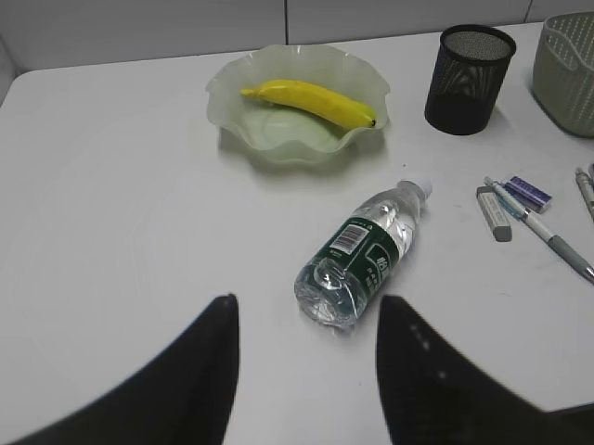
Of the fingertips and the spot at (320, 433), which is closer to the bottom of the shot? The spot at (320, 433).
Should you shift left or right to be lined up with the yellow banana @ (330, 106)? Right.
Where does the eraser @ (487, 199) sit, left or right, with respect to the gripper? Right.
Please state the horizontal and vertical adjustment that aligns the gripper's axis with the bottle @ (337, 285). Right by 2.7 cm, then down by 10.8 cm.
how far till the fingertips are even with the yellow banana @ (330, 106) 43.7 cm.
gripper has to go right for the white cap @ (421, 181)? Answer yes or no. Yes.
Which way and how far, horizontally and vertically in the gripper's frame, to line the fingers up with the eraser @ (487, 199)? Right by 19.0 cm, then down by 8.9 cm.
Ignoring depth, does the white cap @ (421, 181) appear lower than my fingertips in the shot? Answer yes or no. No.
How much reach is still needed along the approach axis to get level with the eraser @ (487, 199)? 34.4 cm.
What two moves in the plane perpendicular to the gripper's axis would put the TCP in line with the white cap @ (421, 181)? Right by 11.7 cm, then down by 6.4 cm.
